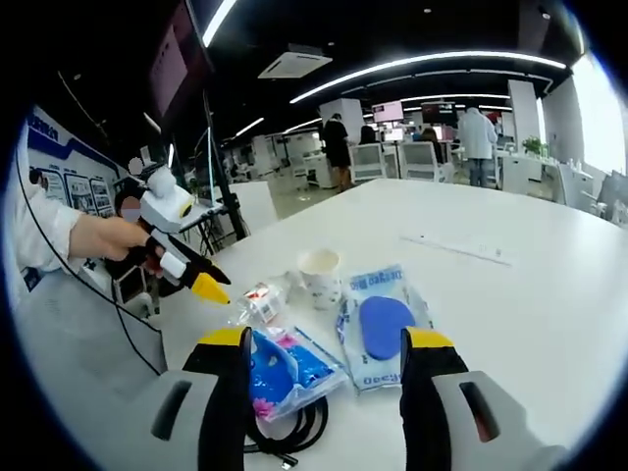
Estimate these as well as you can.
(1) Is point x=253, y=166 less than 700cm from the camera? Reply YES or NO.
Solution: YES
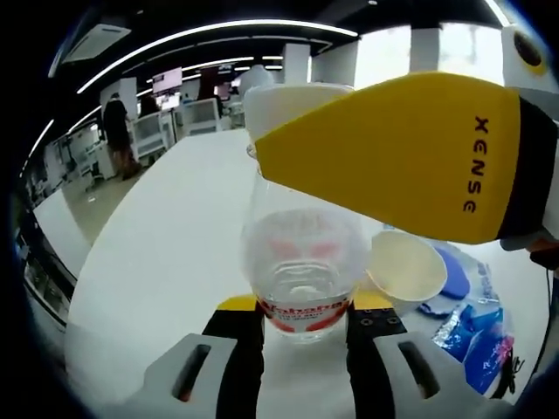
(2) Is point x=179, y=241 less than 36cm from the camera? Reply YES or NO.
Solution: YES
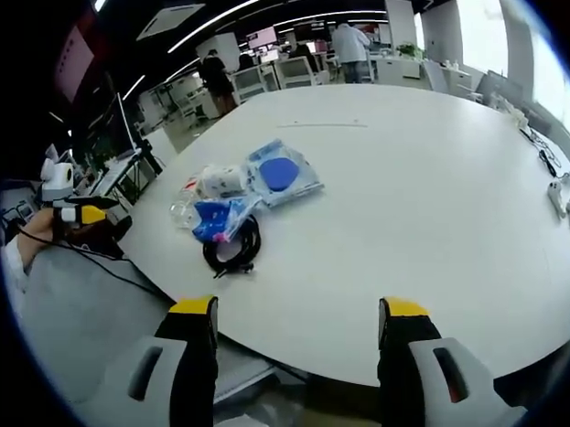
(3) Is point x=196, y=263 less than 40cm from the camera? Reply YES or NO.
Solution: YES
